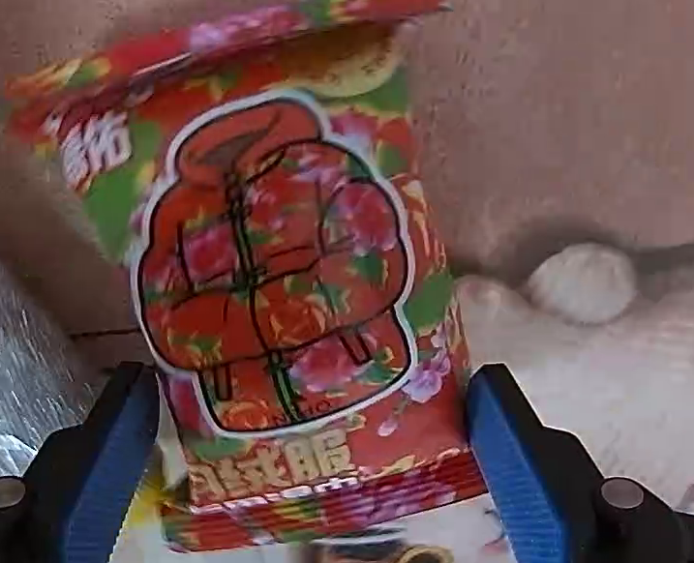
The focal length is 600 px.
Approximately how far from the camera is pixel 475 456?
0.111m

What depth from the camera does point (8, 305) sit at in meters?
0.114

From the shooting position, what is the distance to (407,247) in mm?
108

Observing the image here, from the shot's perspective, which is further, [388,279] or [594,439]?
[594,439]

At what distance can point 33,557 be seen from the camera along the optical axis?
0.218 feet

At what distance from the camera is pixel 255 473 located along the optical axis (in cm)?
11.1

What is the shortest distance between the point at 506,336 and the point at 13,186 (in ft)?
0.387

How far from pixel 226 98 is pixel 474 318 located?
7.0 cm

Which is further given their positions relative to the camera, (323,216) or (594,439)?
(594,439)

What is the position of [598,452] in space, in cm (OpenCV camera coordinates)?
(6.5, 4.5, 14.0)

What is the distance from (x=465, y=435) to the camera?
0.375 feet

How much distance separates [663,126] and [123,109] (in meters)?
0.113

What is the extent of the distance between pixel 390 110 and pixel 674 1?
71 millimetres

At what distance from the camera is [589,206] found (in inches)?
4.76

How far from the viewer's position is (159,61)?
9.9 cm

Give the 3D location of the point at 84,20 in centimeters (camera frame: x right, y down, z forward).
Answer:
(-5.6, -5.5, 11.0)

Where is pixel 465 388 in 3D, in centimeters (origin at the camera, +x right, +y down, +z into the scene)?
(2.3, 2.1, 11.5)

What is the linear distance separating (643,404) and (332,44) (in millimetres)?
113

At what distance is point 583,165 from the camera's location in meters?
0.118

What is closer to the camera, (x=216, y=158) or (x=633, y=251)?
(x=216, y=158)
